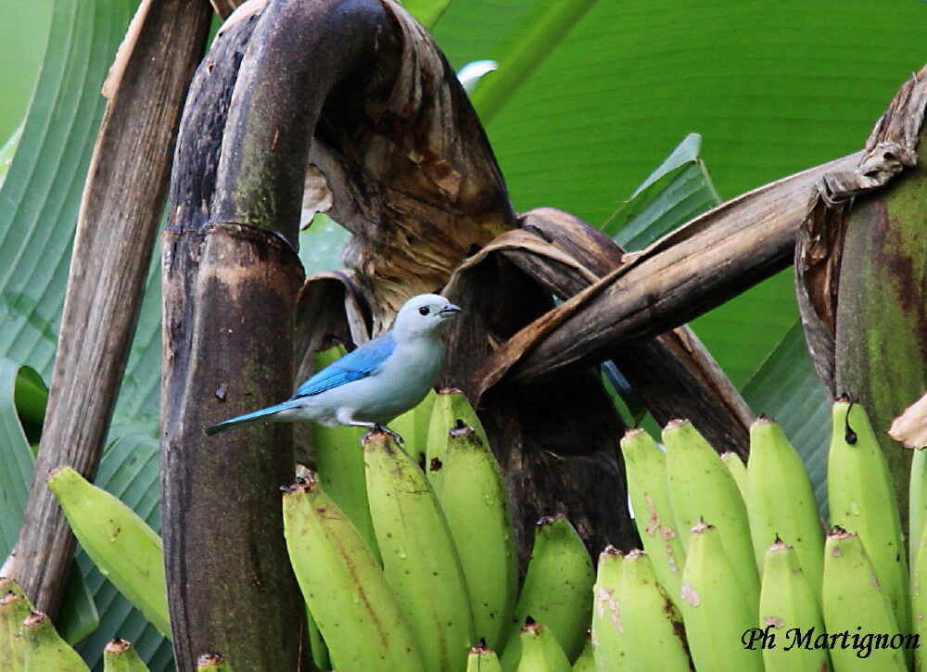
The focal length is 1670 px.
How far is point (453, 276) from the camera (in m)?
1.167
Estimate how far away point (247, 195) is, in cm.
93.0
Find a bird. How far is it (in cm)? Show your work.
Pixel: (370, 375)
Opposite edges: (207, 435), (459, 312)
Size in pixels = √((459 − 207)² + (435 − 312)²) = 280 px
True size ≈ 17.3 cm
Distance = focal length × true size ÷ size in pixels = 1670 × 17.3 ÷ 280 = 103.2 cm
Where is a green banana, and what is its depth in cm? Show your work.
Pixel: (868, 500)
Opposite edges: (838, 399), (903, 622)
Size in pixels = √((903 − 838)² + (622 − 399)²) = 232 px
True size ≈ 12.5 cm
Distance = focal length × true size ÷ size in pixels = 1670 × 12.5 ÷ 232 = 90.0 cm
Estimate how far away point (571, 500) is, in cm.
115.3
